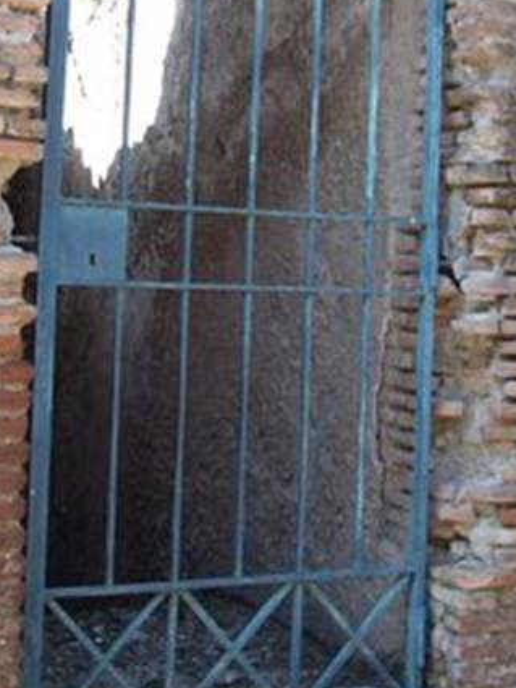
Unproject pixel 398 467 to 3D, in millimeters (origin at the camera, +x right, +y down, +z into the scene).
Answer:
(413, 357, 4198)

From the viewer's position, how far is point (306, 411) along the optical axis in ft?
13.0

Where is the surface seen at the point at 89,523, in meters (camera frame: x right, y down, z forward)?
(-0.71, 0.75, 6.14)

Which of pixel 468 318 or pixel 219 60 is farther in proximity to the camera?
pixel 219 60

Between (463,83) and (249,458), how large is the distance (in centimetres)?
168

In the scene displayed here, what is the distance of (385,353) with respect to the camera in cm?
425

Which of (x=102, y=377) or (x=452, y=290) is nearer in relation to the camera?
(x=452, y=290)

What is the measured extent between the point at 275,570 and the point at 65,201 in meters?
1.84

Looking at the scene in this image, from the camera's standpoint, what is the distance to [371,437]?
431 cm

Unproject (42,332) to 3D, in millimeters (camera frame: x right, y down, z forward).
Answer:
(-529, -30, 3524)

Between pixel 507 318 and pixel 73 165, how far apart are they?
138 inches

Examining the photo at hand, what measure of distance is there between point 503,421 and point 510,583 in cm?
44

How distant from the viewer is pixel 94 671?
3.61 m

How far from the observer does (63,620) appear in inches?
136

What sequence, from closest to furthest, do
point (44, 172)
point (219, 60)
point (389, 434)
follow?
point (44, 172) → point (389, 434) → point (219, 60)

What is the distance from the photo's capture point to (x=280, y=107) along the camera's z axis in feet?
16.4

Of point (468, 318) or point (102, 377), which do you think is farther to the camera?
point (102, 377)

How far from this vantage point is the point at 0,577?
3.35 m

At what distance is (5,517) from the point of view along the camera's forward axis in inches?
132

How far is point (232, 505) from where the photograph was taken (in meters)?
5.11

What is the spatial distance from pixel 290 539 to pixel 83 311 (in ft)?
6.83

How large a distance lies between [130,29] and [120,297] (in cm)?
68

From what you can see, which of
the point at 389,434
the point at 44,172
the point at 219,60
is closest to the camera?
the point at 44,172
